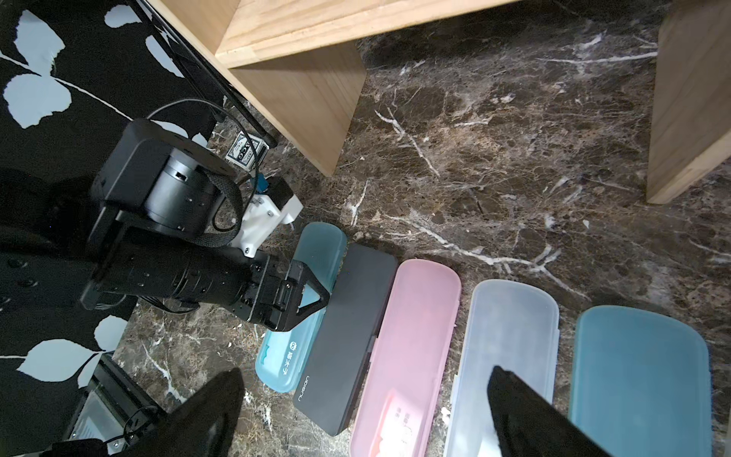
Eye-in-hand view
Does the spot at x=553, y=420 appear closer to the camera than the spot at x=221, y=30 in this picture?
Yes.
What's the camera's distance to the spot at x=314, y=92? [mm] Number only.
365
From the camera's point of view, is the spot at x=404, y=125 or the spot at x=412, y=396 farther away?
spot at x=404, y=125
